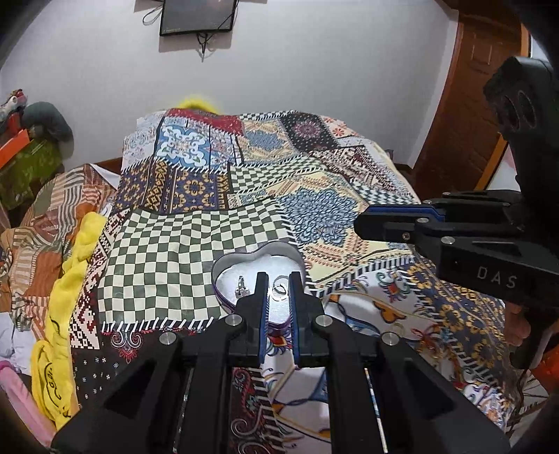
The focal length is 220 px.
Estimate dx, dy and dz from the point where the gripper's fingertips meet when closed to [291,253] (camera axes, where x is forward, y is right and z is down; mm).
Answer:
(110, 13, -4)

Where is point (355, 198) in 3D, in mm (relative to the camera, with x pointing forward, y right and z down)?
(365, 135, -48)

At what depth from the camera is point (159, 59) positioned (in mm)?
786

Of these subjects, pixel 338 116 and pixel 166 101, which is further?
pixel 338 116

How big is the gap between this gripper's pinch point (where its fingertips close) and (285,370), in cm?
10.2

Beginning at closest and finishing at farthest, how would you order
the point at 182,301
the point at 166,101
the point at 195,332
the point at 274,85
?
the point at 195,332 < the point at 182,301 < the point at 166,101 < the point at 274,85

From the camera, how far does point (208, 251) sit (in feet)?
0.848

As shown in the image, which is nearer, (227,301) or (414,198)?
(227,301)

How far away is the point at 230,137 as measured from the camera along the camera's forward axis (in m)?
0.557

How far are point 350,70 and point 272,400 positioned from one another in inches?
65.71

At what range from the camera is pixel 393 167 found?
24.31 inches

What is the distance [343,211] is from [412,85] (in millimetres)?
1865

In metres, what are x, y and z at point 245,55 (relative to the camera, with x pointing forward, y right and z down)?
(0.942, -0.199, -0.984)

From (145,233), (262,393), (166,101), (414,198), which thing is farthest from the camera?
(166,101)

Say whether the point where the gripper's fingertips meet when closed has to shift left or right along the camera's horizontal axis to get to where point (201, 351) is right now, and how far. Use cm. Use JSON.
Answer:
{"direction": "left", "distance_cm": 2.6}

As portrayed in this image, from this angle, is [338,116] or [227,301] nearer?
[227,301]

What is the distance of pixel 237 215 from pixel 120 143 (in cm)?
129.9

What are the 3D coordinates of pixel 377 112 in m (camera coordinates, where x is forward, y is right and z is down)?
(1.452, 0.796, -0.925)

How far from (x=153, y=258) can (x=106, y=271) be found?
0.235 feet

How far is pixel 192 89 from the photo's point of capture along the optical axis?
999mm

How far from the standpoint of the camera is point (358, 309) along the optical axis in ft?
0.631

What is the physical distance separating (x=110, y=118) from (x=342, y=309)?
4.934 ft

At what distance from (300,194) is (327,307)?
204mm

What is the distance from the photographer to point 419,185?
5.986 ft

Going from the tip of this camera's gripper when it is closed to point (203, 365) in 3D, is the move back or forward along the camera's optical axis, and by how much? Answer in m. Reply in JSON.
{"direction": "back", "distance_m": 0.077}

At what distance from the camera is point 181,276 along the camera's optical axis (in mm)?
227

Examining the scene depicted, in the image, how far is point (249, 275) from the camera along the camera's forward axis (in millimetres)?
226
